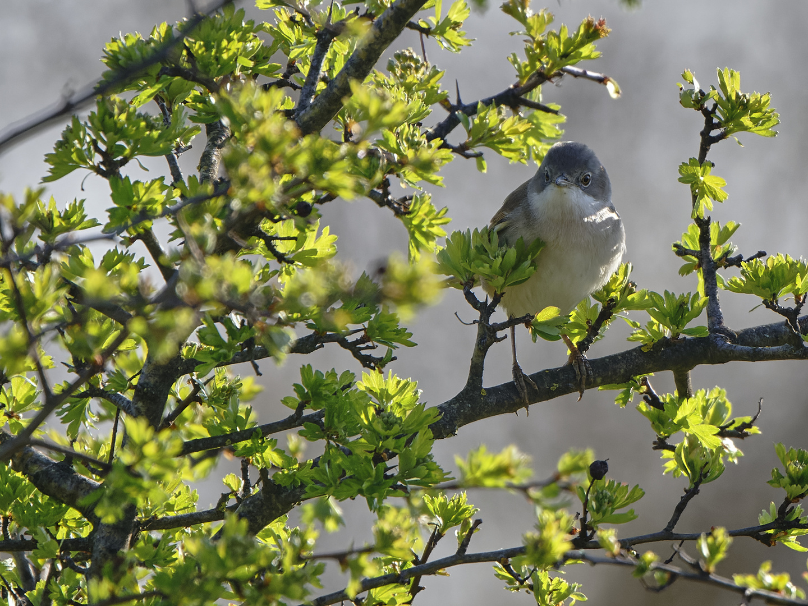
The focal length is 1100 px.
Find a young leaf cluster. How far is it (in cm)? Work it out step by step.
Pixel: (487, 259)
Edge pixels: (436, 255), (533, 262)
Apparent size = √((533 − 436)² + (262 − 255)²) = 97 px
Physical size ≈ 3.8 cm
Depth = focal length × physical size ÷ apparent size = 1100 × 3.8 ÷ 97 = 43.1 cm
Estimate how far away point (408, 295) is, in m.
0.299
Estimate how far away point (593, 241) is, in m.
0.578
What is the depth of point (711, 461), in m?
0.439
